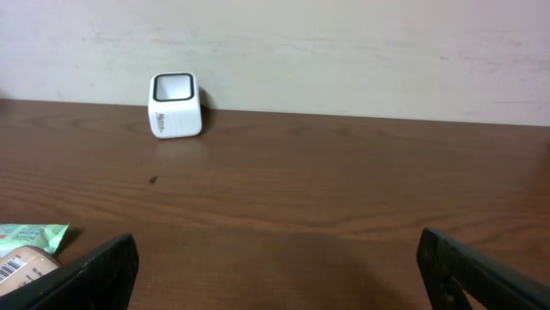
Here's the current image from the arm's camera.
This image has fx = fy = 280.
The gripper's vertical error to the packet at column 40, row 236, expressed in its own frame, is 0.117 meters down.
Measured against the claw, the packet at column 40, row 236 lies left.
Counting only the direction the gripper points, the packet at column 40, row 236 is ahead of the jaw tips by 0.142 meters.
